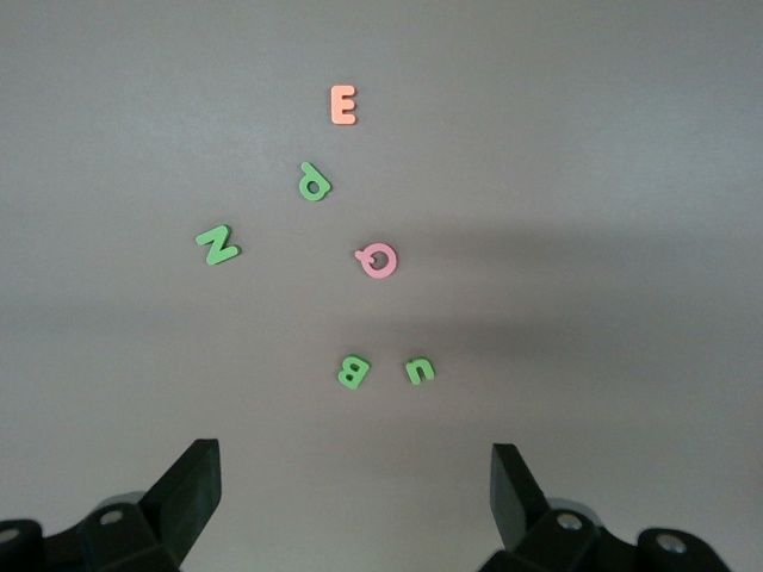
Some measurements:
finger-to-small green foam letter at (216,237) gap (centimeters):
31.7
